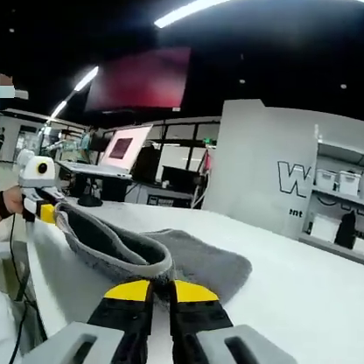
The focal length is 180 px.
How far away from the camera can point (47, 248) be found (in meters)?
0.237

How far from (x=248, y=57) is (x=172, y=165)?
10.071ft

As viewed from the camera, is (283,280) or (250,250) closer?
(283,280)

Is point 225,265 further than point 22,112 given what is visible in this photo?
No

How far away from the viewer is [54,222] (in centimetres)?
23.5

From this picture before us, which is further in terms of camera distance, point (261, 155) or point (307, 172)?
point (261, 155)

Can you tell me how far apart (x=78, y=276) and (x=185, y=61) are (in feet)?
2.713

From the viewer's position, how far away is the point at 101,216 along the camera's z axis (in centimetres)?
51.4

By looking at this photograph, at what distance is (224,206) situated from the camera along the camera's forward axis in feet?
9.852

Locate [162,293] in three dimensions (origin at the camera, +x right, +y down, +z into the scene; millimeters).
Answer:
(-11, 71, 102)

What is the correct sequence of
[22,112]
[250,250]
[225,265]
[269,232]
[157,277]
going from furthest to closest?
[22,112] > [269,232] > [250,250] > [225,265] > [157,277]

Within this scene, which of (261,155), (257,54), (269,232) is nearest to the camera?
(269,232)

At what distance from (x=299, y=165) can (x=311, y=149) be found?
0.361 meters

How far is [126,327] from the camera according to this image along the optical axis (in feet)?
0.173

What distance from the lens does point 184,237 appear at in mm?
425

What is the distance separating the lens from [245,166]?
9.594ft

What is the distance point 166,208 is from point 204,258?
0.662 metres

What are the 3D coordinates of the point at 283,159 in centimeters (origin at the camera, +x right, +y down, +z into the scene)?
(168.9, -40.4, 271.0)

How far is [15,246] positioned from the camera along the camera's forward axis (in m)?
0.313

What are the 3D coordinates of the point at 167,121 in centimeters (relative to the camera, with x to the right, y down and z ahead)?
(-36.3, -168.4, 491.7)

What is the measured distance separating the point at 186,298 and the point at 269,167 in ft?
10.279

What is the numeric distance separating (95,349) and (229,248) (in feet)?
1.746

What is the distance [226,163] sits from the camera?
3.112m
